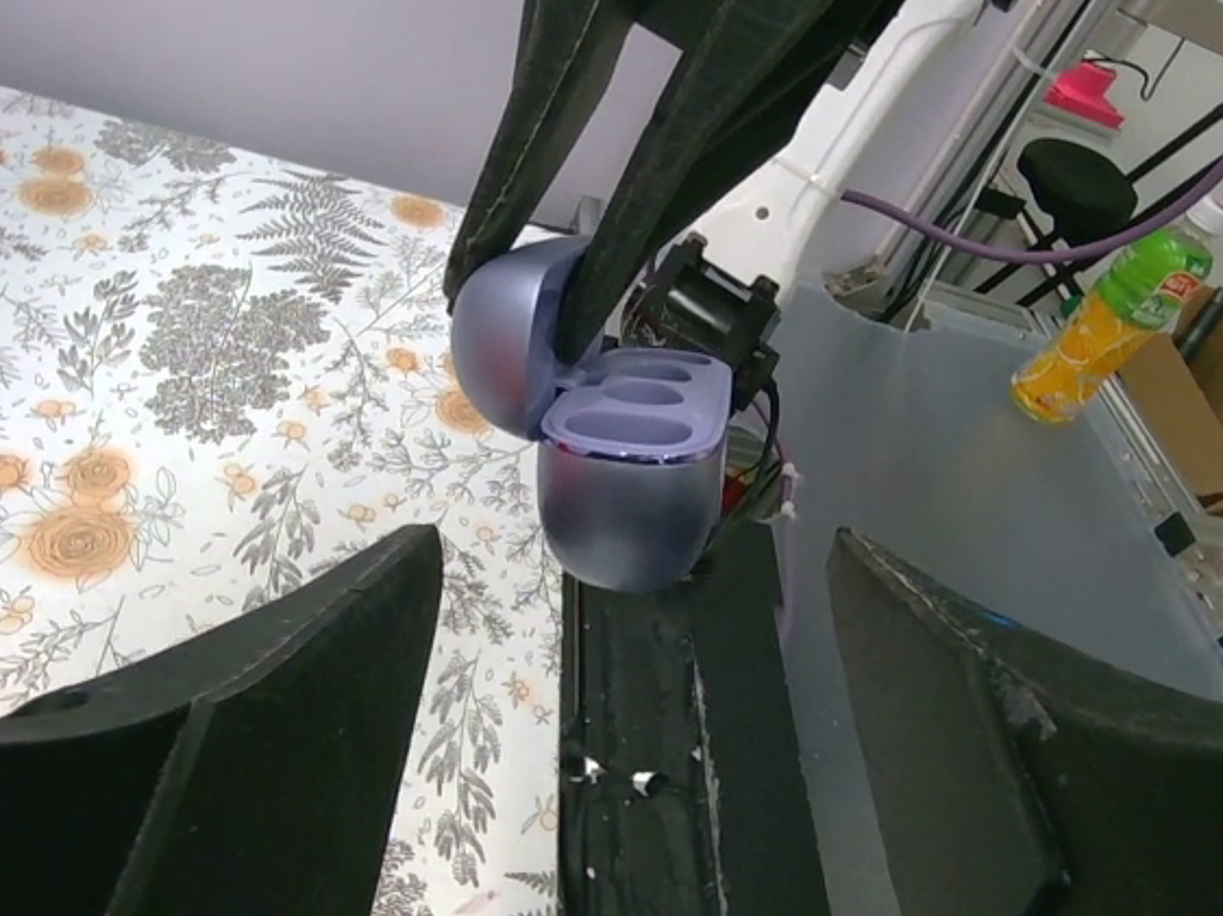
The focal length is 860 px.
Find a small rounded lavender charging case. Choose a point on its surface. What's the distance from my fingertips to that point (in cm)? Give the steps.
Where the fingertips would meet: at (634, 546), depth ~ 14.9 cm
Small rounded lavender charging case: at (627, 425), depth ~ 12.4 cm
Ahead = object depth - fingertip depth = 12.4 - 14.9 = -2.5 cm
Right of the fingertips ~ -0.1 cm
Down from the fingertips ~ -2.1 cm
Distance = sqrt(ahead**2 + right**2 + down**2) = sqrt((-2.5)**2 + (-0.1)**2 + (-2.1)**2) = 3.3 cm
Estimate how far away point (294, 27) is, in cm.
63.0
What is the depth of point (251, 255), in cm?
57.3
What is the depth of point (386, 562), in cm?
12.1
